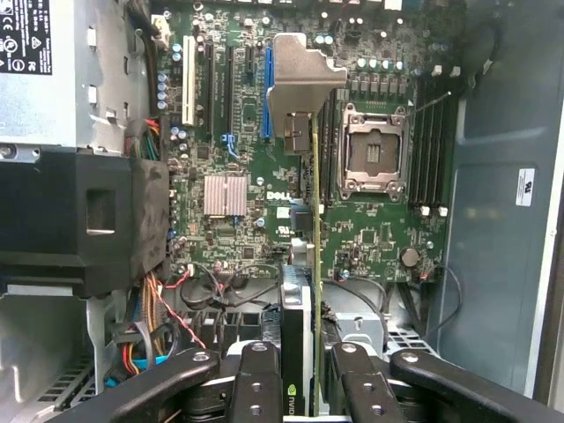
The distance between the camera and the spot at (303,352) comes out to 4.8 in.
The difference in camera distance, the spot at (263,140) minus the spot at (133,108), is 2.0 in.
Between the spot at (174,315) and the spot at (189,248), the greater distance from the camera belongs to the spot at (189,248).
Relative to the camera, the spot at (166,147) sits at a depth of 13.8 in.
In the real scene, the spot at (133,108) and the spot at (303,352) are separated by 11.1 in, point to point.
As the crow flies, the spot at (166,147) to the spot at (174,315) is 6.5 in.
